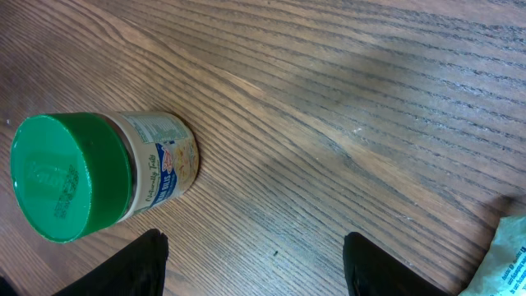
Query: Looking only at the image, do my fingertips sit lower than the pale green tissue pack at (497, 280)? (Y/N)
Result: N.
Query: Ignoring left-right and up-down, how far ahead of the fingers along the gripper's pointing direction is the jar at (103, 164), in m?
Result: 0.039 m.
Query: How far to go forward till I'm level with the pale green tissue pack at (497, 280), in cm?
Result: 0.8 cm.
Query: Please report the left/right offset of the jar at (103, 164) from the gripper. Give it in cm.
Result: Left: 7.5 cm.
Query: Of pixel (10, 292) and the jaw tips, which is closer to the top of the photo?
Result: The jaw tips.
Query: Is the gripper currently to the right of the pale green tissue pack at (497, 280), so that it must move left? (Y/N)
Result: N.
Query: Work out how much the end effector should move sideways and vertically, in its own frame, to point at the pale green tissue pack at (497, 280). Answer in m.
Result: Right: 0.101 m; down: 0.028 m.
